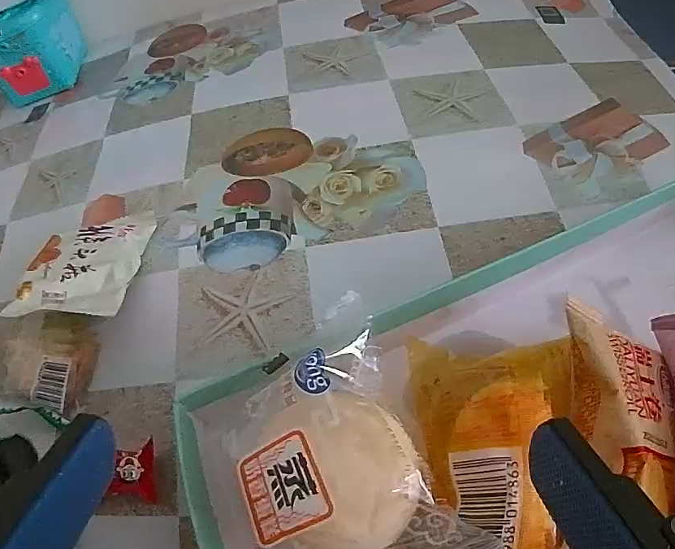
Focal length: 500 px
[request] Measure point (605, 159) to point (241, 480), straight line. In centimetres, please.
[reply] 25.4 centimetres
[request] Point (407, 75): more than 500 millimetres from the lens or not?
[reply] no
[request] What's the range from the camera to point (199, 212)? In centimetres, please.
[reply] 26.5 centimetres
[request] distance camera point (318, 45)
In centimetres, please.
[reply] 33.7 centimetres
